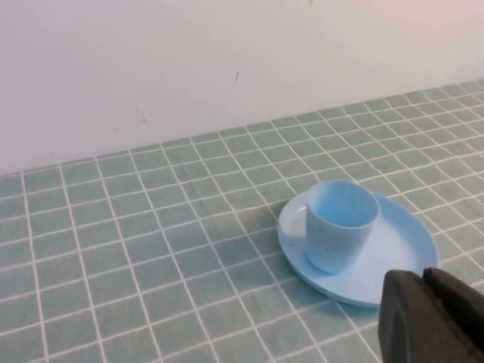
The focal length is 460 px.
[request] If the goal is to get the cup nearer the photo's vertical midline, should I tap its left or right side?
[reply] right
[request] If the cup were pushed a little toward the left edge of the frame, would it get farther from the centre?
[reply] no
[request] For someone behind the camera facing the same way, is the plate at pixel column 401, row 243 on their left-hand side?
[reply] no
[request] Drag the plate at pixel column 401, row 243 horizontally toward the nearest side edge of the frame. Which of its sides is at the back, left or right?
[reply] left
